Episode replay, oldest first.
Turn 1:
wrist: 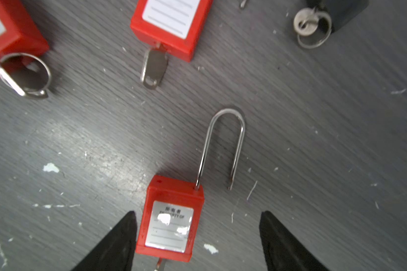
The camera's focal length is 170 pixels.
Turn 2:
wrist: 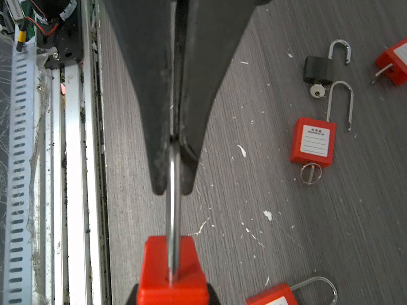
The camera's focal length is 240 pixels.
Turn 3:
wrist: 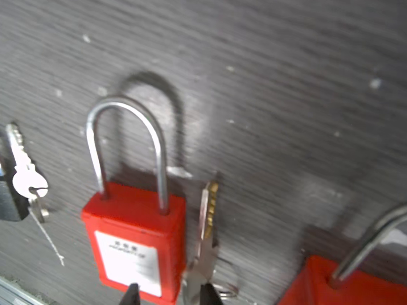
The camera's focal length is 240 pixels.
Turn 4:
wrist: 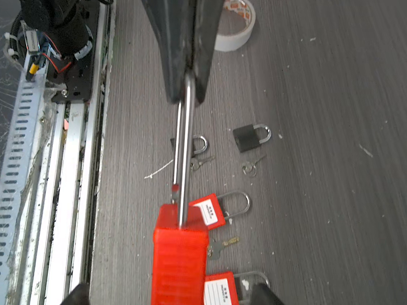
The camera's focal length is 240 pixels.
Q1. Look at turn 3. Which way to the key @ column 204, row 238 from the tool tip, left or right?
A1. Going by the photo, right.

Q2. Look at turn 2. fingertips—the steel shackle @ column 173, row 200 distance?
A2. Roughly 4.0 cm.

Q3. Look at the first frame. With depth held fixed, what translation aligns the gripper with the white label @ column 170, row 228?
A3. Move 1.9 cm left and 2.4 cm down.

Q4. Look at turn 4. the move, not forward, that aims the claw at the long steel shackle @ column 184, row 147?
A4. Needs 0.6 cm right and 4.6 cm up to point at the long steel shackle @ column 184, row 147.

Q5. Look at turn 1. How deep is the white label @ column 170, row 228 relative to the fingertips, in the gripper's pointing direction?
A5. 1.1 cm forward.

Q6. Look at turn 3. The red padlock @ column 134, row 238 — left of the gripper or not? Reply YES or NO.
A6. YES

